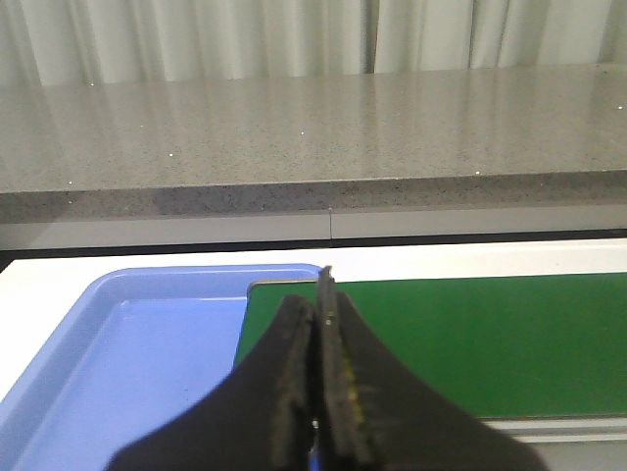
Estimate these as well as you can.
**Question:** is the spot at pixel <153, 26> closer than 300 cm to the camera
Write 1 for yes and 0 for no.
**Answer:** 1

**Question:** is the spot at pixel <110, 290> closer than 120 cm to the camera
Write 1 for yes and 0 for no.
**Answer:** 1

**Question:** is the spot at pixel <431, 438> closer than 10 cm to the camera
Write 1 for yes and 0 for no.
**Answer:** 1

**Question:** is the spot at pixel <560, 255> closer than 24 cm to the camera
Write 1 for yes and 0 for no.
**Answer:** 0

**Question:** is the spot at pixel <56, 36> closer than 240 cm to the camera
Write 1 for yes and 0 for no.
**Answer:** 1

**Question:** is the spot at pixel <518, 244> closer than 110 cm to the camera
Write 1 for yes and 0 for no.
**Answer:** 1

